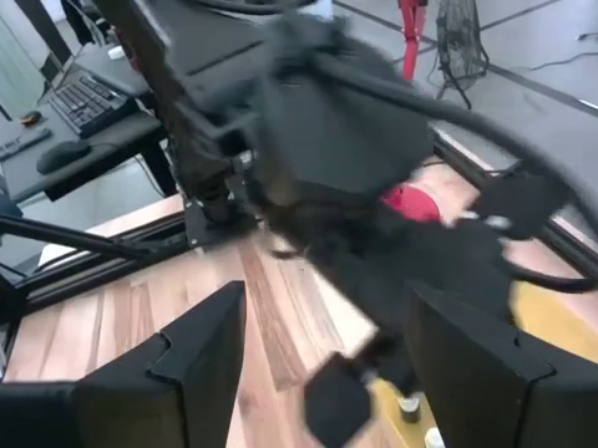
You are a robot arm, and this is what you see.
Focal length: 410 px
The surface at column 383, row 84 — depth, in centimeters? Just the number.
15.8
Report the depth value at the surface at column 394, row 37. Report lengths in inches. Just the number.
134.3
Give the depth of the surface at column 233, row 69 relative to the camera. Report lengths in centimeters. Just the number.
23.1
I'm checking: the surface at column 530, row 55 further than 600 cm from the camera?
No
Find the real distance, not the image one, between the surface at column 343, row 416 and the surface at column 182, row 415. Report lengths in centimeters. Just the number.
17.4
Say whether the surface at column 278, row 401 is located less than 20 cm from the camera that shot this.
No
